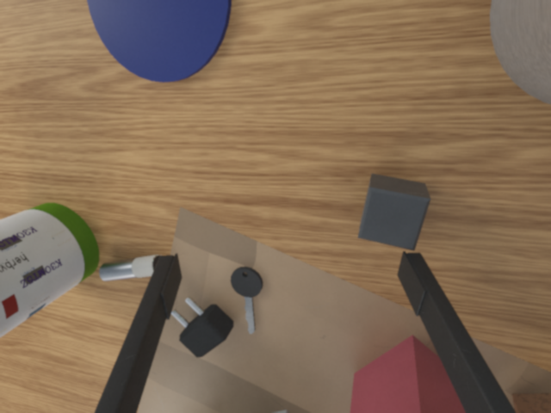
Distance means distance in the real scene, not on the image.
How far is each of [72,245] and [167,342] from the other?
0.105m

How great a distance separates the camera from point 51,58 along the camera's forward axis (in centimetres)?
21.3

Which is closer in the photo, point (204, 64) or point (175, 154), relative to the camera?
point (204, 64)

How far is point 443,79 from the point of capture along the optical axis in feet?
0.512

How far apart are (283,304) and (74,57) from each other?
203mm

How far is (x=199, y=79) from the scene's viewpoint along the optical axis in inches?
7.47

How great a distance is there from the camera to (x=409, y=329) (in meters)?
0.207

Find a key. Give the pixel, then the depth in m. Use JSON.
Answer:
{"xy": [247, 290], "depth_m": 0.229}

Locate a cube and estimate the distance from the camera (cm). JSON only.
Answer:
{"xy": [393, 212], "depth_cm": 15.7}

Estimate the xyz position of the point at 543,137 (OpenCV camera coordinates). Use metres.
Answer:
(0.120, -0.031, 0.153)

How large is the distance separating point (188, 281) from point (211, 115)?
12.1 centimetres

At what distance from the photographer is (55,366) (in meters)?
0.338

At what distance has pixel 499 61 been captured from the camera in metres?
0.147

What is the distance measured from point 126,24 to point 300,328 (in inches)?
8.34

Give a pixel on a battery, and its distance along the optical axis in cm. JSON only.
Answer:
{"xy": [128, 268], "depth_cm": 23.9}

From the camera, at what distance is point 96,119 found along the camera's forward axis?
21.9 centimetres

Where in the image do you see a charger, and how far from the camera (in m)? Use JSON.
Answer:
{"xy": [204, 328], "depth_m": 0.230}

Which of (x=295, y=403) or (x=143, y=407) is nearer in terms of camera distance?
(x=295, y=403)

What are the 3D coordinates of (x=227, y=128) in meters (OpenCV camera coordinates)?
(-0.027, -0.045, 0.195)

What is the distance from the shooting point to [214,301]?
24.5 centimetres

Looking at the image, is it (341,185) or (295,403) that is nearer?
(341,185)
